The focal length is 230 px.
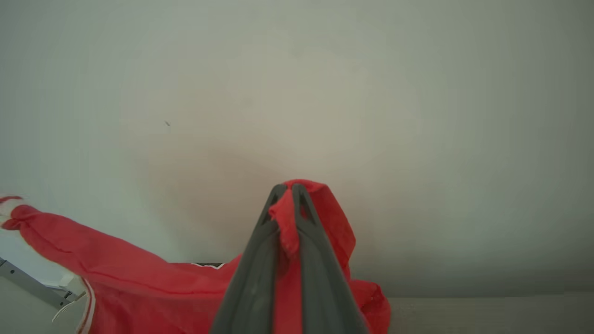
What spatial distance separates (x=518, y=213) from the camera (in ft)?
0.880

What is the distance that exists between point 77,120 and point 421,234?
18.74 inches

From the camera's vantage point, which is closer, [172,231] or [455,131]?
[455,131]

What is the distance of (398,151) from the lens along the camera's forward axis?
24.4 centimetres

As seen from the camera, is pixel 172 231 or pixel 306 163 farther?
pixel 172 231

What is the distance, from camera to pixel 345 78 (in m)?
0.210

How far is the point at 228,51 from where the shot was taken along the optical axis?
220 mm

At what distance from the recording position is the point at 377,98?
0.708ft

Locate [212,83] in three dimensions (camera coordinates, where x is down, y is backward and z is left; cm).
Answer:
(-8.3, -22.8, 8.4)

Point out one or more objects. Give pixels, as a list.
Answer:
- metal bar (33,283)
- garment (139,279)

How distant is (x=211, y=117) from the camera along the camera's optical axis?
0.248 metres

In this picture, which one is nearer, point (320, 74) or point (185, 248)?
point (320, 74)

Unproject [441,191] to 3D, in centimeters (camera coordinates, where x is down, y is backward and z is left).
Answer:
(2.9, -26.5, -17.0)

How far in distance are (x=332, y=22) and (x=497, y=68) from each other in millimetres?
147

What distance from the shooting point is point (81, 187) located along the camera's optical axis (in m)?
0.331

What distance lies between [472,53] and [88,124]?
41.7 cm

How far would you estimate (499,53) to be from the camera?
18.2 centimetres

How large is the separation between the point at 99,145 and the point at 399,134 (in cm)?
36.2
